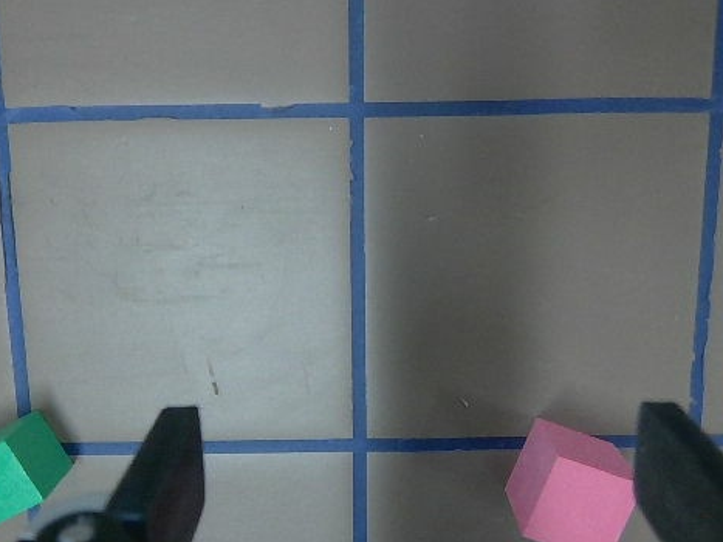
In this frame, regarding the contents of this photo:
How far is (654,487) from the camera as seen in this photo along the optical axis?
0.14 m

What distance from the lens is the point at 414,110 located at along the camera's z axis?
472 mm

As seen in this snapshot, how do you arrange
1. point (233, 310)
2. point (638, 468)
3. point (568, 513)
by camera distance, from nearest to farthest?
1. point (638, 468)
2. point (568, 513)
3. point (233, 310)

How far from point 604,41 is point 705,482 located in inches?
16.01

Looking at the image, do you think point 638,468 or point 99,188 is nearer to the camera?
point 638,468

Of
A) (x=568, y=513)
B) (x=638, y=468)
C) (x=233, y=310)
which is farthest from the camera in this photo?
(x=233, y=310)

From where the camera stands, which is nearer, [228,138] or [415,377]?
[228,138]

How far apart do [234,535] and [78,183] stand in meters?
0.27

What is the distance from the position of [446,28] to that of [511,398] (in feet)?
0.84

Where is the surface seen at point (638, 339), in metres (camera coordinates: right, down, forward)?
(0.192, 0.048, 0.503)

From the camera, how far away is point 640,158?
18.83 inches

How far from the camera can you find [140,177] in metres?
0.48

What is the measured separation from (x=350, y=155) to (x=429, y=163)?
0.173 feet

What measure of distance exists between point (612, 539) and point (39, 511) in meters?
0.40

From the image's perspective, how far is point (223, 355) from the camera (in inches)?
19.96

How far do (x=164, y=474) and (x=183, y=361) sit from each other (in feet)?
1.31

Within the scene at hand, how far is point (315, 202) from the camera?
19.08 inches

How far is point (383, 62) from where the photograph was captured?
0.47 metres

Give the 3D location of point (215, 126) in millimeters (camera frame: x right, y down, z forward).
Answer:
(-96, -96, 475)

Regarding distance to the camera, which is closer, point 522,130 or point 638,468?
point 638,468

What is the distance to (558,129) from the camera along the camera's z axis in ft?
1.56

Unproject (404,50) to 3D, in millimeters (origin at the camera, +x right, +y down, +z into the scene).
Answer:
(28, -143, 464)

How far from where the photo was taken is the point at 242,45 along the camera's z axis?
0.46 metres
